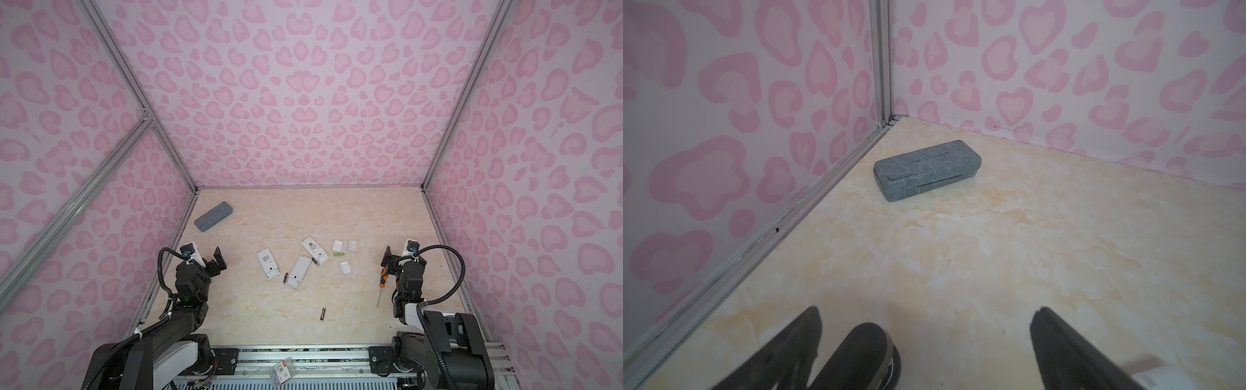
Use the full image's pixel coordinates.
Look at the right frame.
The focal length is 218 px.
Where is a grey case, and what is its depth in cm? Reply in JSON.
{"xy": [926, 171], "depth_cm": 30.8}
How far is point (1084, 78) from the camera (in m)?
0.407
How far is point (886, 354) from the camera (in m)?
0.133
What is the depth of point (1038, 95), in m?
0.444
